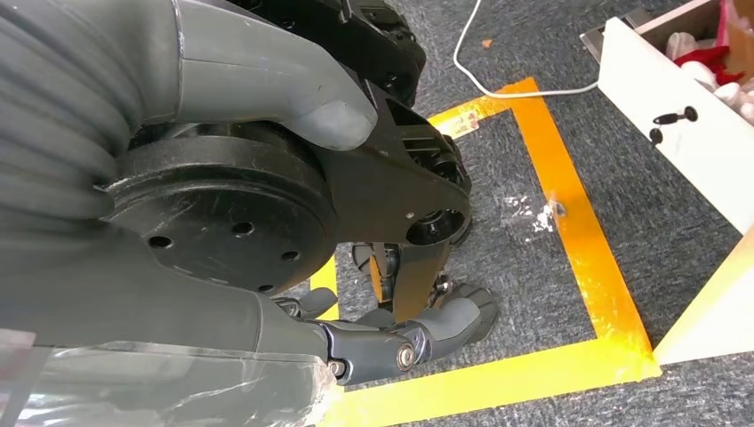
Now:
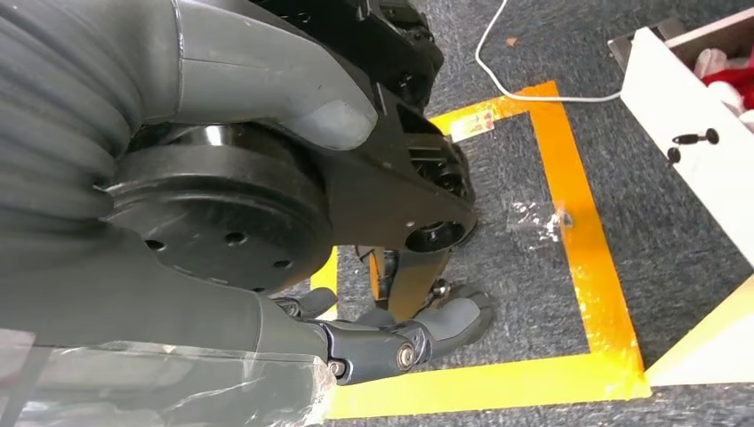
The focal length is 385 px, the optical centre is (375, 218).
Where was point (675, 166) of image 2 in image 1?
[658, 147]
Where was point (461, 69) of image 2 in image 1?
[440, 74]
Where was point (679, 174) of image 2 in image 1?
[663, 155]
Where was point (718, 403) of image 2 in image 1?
[729, 374]
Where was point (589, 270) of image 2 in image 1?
[587, 257]
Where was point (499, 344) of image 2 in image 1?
[506, 339]
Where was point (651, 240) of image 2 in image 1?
[643, 221]
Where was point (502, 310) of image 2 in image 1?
[506, 304]
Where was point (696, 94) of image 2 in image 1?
[670, 75]
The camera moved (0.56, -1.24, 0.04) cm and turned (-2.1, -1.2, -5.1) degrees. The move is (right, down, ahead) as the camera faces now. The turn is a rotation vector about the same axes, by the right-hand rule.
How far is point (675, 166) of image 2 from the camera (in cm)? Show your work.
Match in image 1: (658, 147)
Lens distortion: small
Corrected for the turn = (658, 147) rotated by (2.1, 1.2, 5.1) degrees = (678, 158)
Shift in y = 158 - 166 = -8 px, too small to triangulate
Depth ≈ 56.2 cm
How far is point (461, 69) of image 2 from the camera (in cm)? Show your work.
Match in image 1: (440, 74)
Lens distortion: small
Corrected for the turn = (440, 74) rotated by (2.1, 1.2, 5.1) degrees = (463, 64)
Shift in y = 64 - 69 = -5 px, too small to triangulate
Depth ≈ 86.2 cm
